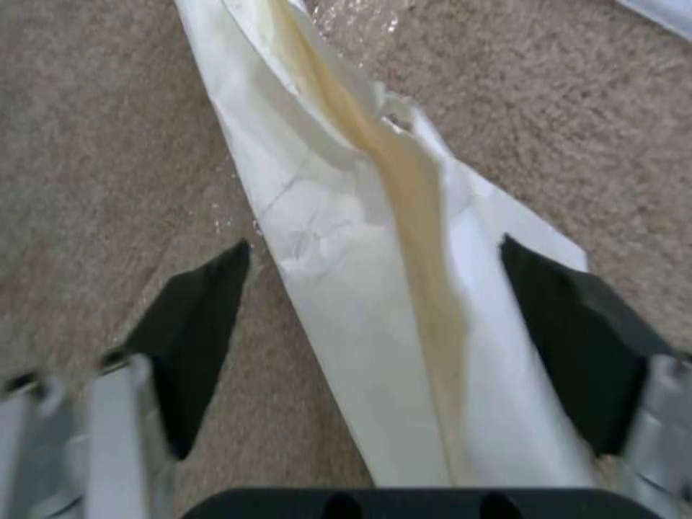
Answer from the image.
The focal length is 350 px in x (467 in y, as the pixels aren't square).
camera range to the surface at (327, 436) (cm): 13.8
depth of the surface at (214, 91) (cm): 15.3
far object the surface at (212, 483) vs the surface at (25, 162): surface at (25, 162)
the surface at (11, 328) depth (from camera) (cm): 15.8
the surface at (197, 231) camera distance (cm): 15.8
